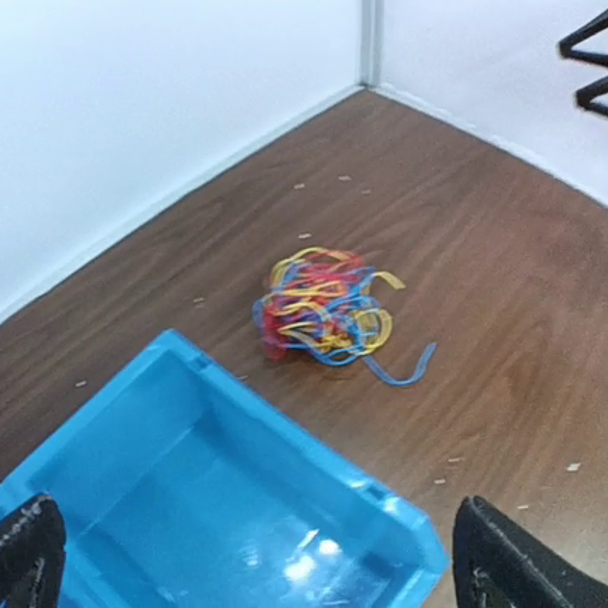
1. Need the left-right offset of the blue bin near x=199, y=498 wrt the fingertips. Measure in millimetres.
Left: 45 mm.
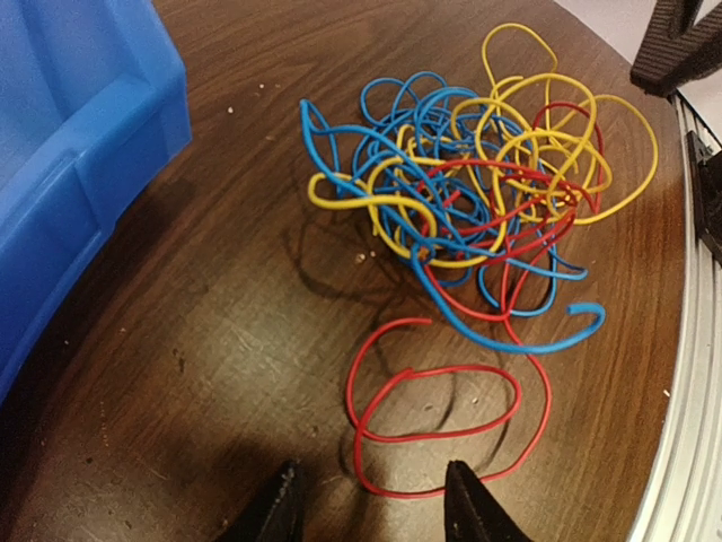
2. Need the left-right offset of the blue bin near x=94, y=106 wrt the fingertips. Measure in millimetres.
Left: 72 mm.
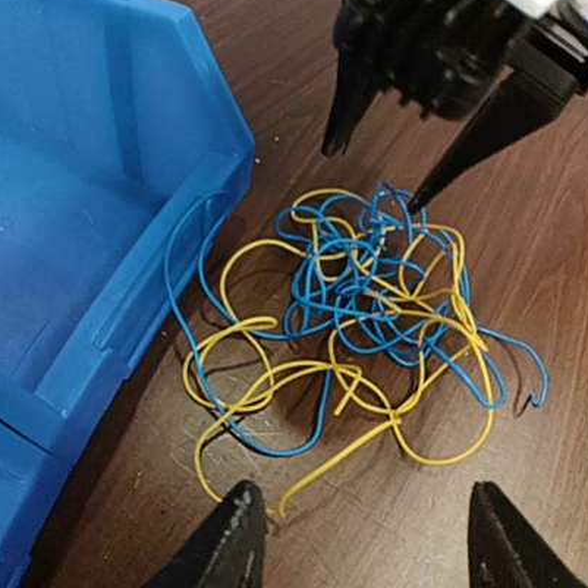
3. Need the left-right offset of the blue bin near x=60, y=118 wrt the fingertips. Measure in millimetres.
Left: 166 mm.
